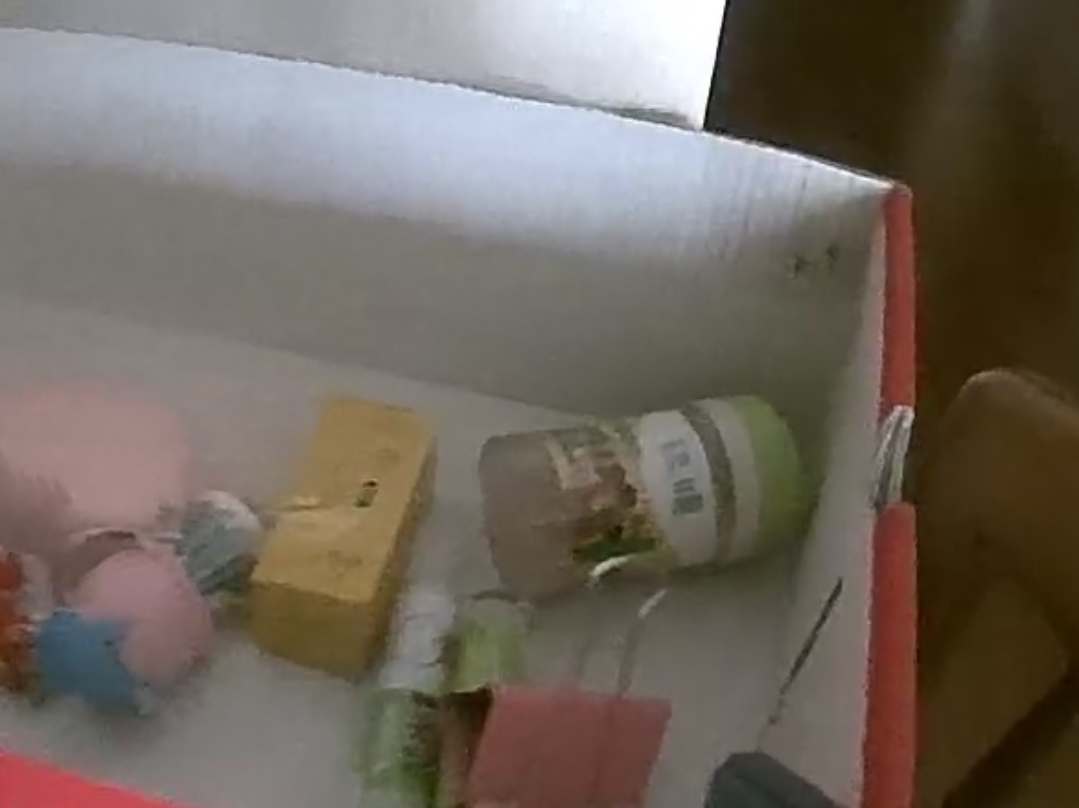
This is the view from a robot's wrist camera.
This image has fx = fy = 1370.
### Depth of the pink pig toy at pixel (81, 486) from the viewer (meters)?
0.366 m

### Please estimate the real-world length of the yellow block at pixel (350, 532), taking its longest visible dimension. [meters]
0.075 m

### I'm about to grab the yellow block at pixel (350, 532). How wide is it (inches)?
1.4 in

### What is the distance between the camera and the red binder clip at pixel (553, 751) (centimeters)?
30.6 cm

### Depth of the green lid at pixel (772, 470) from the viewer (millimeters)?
351 mm

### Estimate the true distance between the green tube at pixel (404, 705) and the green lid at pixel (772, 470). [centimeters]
11.6 cm

